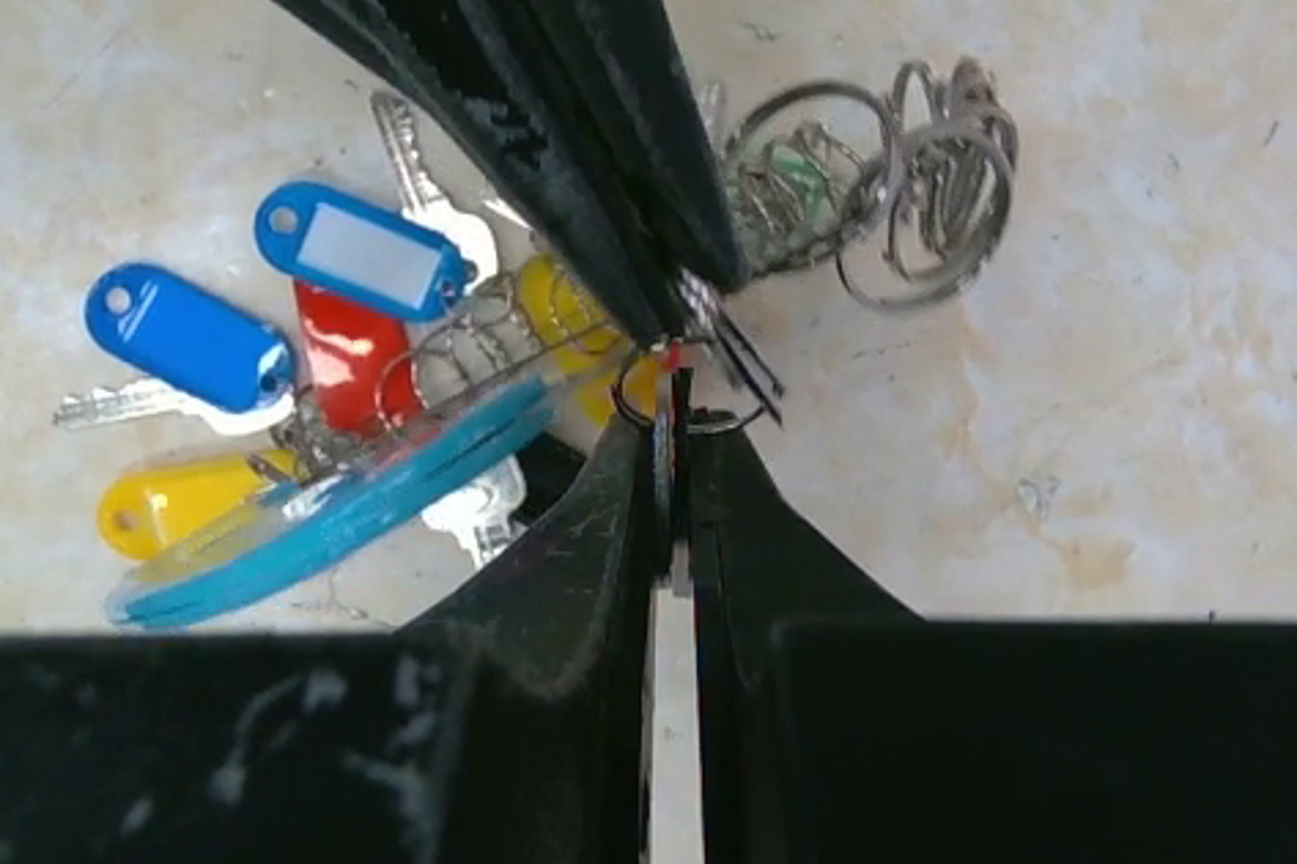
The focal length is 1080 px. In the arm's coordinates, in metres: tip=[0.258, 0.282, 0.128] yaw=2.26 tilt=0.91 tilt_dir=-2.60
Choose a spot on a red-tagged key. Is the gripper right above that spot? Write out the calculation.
Red-tagged key: pixel (352, 344)
Spot straight below the gripper: (608, 374)
Gap right in the image ≈ -0.060 m
Gap up in the image ≈ 0.008 m
Image right, in the arm's axes = (cos(yaw), sin(yaw)) = (cos(2.26), sin(2.26)) = (-0.636, 0.772)
Image up, in the arm's axes = (-sin(yaw), cos(yaw)) = (-0.772, -0.636)
Move = gap right × image right + gap up × image up = -0.060 × (-0.636, 0.772) + 0.008 × (-0.772, -0.636) = (0.032, -0.051) m
Goal = tip + move = (0.258, 0.282) + (0.032, -0.051) = (0.290, 0.231) m
Length of the move = √(0.032² + (-0.051)²) = 0.060 m
Lined up (within 0.02 m)? 0.060 ≥ 0.02, so no
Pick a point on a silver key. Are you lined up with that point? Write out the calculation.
Silver key: pixel (426, 204)
Spot straight below the gripper: (608, 374)
Gap right in the image ≈ -0.043 m
Gap up in the image ≈ 0.041 m
Image right, in the arm's axes = (cos(yaw), sin(yaw)) = (cos(2.26), sin(2.26)) = (-0.636, 0.772)
Image up, in the arm's axes = (-sin(yaw), cos(yaw)) = (-0.772, -0.636)
Move = gap right × image right + gap up × image up = -0.043 × (-0.636, 0.772) + 0.041 × (-0.772, -0.636) = (-0.004, -0.059) m
Goal = tip + move = (0.258, 0.282) + (-0.004, -0.059) = (0.254, 0.223) m
Length of the move = √((-0.004)² + (-0.059)²) = 0.059 m
Lined up (within 0.02 m)? 0.059 ≥ 0.02, so no
